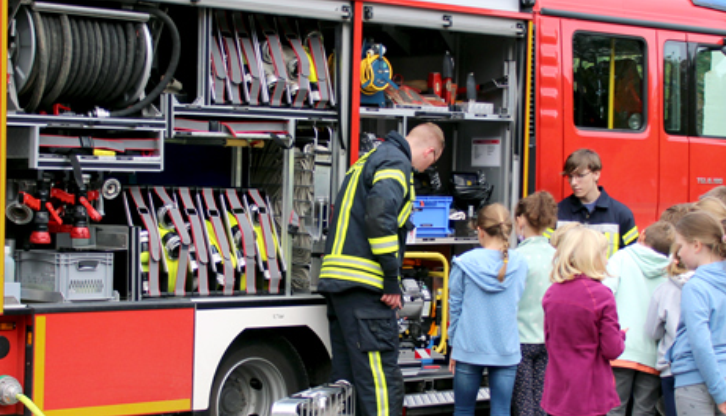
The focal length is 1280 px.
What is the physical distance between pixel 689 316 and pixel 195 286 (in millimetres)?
2683

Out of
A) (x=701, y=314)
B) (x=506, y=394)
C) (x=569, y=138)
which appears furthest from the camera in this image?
(x=569, y=138)

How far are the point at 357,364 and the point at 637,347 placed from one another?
1.42 meters

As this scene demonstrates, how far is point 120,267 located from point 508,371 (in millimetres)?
2054

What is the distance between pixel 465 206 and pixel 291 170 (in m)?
1.39

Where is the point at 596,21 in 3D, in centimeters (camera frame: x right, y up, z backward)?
(149, 119, -819)

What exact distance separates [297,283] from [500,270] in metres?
1.33

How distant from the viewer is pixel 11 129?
6.10 m

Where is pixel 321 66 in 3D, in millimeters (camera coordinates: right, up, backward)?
(-236, 803, -7277)

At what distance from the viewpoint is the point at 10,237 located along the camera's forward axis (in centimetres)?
624

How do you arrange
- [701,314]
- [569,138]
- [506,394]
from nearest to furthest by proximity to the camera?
[701,314] → [506,394] → [569,138]

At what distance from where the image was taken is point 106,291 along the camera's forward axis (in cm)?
635

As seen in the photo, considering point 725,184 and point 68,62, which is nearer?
point 68,62

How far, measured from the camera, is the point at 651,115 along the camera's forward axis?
8.43 meters

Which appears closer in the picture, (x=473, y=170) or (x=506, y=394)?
(x=506, y=394)

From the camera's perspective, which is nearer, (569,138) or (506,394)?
(506,394)

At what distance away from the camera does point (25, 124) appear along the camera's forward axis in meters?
5.95

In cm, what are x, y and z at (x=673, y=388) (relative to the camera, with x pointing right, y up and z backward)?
(148, -86, -612)

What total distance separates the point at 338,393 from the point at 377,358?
0.88 ft

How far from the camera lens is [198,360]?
6461 millimetres

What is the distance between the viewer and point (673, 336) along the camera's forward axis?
590 cm

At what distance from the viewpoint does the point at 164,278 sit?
6.84 meters

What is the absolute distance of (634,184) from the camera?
328 inches
